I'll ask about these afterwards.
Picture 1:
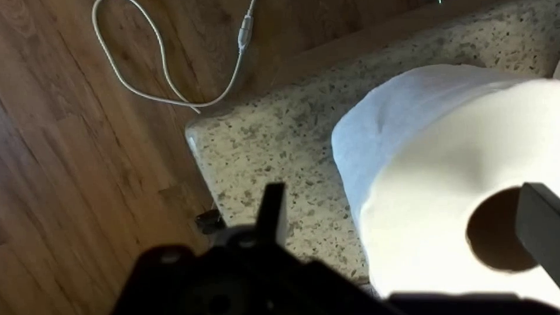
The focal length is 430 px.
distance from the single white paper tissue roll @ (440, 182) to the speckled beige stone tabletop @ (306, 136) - 12.9 cm
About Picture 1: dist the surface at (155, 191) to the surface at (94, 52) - 41.1 cm
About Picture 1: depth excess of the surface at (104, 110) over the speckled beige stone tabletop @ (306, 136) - 93.3 cm
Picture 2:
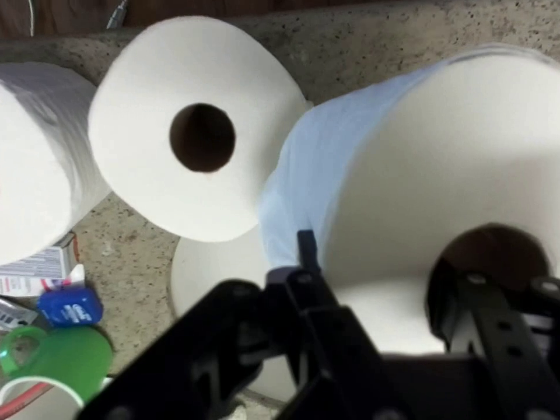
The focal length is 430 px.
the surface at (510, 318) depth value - 9.9 cm
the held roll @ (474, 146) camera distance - 12.6 cm
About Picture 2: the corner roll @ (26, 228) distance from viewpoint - 28.3 cm
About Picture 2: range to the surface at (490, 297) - 11.3 cm
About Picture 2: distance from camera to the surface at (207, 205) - 27.8 cm
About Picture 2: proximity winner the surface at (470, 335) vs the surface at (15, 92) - The surface at (470, 335)
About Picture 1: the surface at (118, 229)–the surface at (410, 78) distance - 124.4 cm
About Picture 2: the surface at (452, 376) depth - 9.0 cm
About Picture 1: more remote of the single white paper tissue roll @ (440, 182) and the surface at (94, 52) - The surface at (94, 52)
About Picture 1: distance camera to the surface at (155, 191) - 128.6 cm
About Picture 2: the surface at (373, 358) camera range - 8.6 cm
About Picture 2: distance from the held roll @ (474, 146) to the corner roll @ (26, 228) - 27.6 cm
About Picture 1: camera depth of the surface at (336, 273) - 9.4 cm
